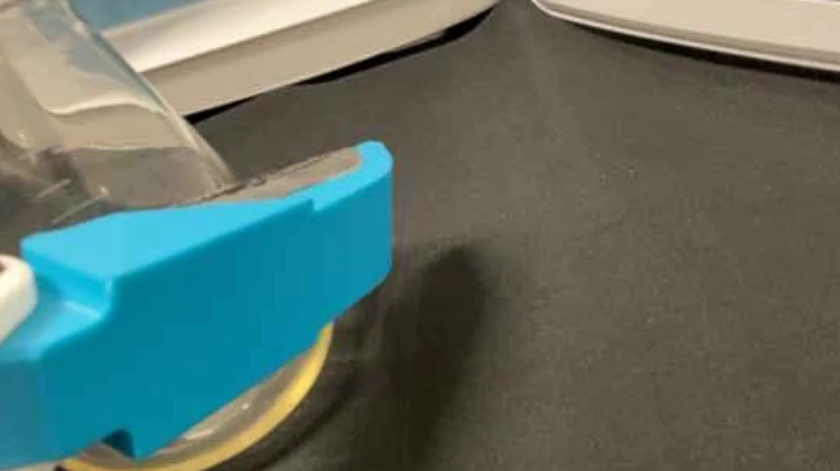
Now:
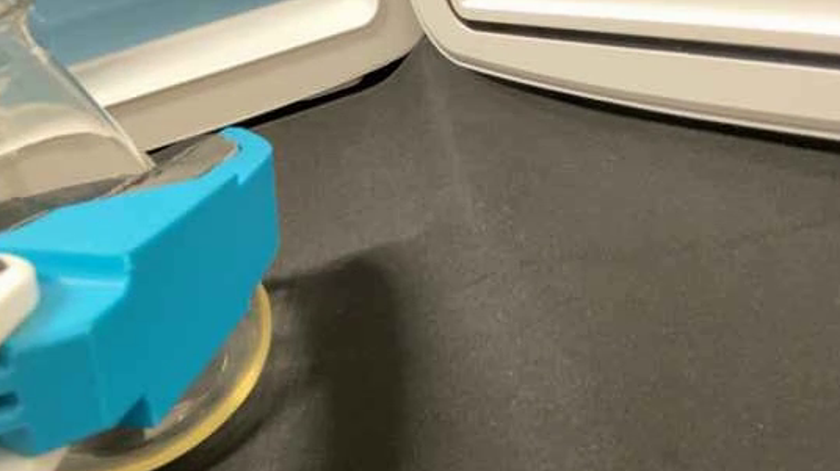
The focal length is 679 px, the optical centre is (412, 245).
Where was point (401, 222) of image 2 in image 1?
[510, 172]
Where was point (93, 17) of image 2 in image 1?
out of view
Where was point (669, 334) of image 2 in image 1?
[821, 282]
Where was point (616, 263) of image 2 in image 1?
[751, 213]
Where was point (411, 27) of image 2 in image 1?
out of view
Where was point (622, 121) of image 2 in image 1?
[736, 71]
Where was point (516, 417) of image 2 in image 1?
[667, 361]
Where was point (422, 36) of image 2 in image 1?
out of view
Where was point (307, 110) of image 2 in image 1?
[391, 62]
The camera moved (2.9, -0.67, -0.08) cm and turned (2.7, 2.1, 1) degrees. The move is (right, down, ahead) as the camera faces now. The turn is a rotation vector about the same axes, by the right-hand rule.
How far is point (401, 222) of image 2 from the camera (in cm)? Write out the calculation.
Same point in image 1: (510, 172)
Lens distortion: small
Without the rotation = (510, 172) rotated by (-2.7, -2.1, -1) degrees = (483, 203)
Parallax in x = 483 − 401 = 82 px
Pixels from centre = 483 − 412 = 71 px
Depth = (focal length × move right − pixels from centre × move ahead) / parallax = (679 × 2.9 − 71 × (-0.08)) / 82 = (1969.1 − (-5.68)) / 82 = 1974.78 / 82 = 24.1 cm
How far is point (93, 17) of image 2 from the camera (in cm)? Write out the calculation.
Same point in image 1: out of view, so can't triangulate
Estimated depth ≈ 40.0 cm
